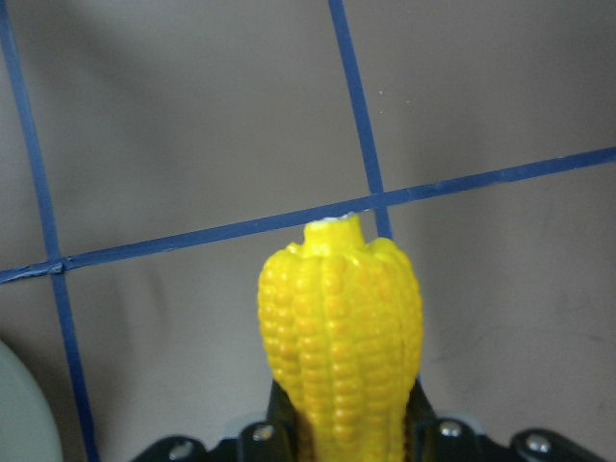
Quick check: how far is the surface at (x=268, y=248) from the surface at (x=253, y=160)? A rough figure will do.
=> 64 millimetres
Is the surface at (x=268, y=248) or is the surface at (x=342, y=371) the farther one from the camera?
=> the surface at (x=268, y=248)
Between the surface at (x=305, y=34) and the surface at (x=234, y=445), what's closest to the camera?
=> the surface at (x=234, y=445)
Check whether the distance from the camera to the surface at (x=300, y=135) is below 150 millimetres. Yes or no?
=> no
